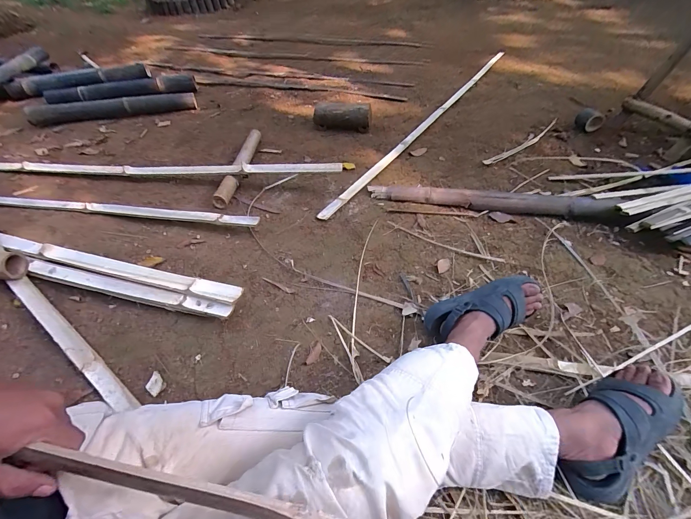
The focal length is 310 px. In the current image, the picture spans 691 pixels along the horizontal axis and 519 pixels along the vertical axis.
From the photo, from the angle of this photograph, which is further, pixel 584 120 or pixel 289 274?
pixel 584 120

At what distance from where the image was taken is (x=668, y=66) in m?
1.45

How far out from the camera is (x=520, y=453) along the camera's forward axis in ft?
1.60

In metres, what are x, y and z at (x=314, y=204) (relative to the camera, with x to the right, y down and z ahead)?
(-0.119, -0.207, 1.175)

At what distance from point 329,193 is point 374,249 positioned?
37.3 centimetres

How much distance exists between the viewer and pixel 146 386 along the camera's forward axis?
0.69 m

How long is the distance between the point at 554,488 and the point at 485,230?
727mm

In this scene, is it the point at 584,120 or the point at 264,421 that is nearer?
the point at 264,421

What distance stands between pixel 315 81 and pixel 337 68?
1.466ft

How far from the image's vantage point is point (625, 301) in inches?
32.51

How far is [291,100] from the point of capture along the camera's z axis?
202.1 cm

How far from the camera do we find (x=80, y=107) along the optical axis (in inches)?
70.20

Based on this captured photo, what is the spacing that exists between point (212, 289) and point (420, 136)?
1270 millimetres

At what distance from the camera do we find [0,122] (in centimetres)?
188.2

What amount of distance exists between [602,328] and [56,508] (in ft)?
3.38

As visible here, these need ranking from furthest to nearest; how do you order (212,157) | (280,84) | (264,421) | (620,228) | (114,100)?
(280,84), (114,100), (212,157), (620,228), (264,421)

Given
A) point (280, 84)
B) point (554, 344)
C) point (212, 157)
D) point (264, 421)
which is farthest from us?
point (280, 84)

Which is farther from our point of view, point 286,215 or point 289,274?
point 286,215

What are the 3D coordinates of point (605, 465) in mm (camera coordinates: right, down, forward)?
(424, 336, 506)

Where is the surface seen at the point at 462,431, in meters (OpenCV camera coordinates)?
(0.184, 0.269, 0.486)

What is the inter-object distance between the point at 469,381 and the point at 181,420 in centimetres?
42.8

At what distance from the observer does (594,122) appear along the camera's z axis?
1571 mm

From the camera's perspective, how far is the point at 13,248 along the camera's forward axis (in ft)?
3.15
